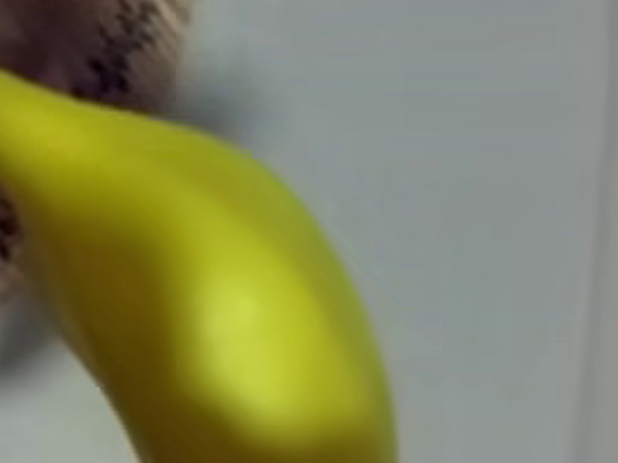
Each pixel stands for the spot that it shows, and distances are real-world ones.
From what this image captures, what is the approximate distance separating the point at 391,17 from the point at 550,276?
0.532 ft

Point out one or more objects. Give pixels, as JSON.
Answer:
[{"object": "banana", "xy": [203, 331]}]

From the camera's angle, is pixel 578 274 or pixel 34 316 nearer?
pixel 34 316

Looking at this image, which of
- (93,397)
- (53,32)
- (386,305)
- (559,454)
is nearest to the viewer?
(53,32)

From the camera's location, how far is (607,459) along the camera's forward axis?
494 mm

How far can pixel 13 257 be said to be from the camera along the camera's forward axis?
32.8 cm

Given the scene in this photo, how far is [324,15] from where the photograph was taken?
1.252 ft

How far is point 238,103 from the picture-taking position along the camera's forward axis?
14.63 inches

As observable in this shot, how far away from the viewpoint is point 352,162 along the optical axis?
40.1cm

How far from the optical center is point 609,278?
0.48m

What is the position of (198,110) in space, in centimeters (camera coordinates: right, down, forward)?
(-4.4, -4.8, 36.4)

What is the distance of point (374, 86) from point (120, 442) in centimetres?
18.7

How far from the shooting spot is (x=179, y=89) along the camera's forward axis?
0.36 metres

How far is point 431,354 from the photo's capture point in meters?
0.44

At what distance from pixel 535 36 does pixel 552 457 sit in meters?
0.23

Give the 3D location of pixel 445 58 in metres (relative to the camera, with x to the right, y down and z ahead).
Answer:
(0.062, -0.079, 0.414)

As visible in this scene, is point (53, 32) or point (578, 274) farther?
point (578, 274)

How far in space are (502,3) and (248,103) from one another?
0.14 meters
